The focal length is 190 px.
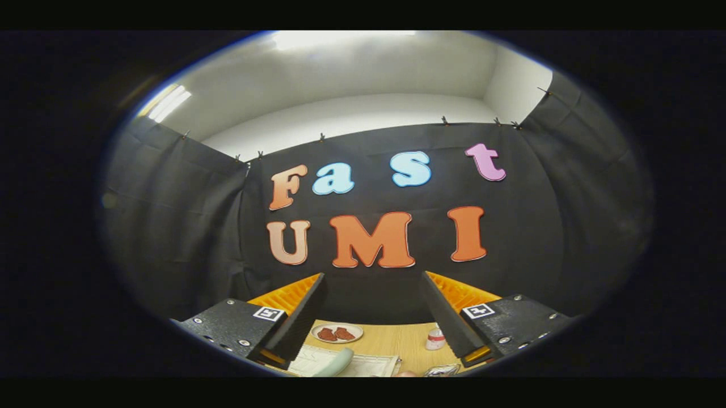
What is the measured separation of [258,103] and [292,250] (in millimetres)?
1866

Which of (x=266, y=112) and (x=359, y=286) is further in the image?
(x=266, y=112)

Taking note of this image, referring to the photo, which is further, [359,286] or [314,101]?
[314,101]

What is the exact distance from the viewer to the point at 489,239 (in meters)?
0.66

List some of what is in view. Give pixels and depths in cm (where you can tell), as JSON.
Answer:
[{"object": "little white dish", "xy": [337, 332], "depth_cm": 60.6}, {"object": "black cloth wall", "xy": [170, 226]}, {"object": "small bottle", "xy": [435, 339]}, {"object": "wooden table", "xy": [397, 340], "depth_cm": 56.1}]

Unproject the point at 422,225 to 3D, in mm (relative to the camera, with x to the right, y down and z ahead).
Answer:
(219, 67, 735)

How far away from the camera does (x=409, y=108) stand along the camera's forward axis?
1.48 metres

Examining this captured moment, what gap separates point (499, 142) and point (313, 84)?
1.72m

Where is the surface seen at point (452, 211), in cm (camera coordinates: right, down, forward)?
(35.3, 0.1, 72.3)

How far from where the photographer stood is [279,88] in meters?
1.31

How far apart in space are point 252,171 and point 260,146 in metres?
0.65

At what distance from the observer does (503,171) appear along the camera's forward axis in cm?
73.0

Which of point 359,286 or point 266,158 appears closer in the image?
point 359,286

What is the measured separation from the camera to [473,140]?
798mm

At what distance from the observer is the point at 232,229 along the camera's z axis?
35.27 inches

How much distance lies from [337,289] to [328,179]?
605mm

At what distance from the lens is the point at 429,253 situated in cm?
70.1

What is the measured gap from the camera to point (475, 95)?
147.1 cm
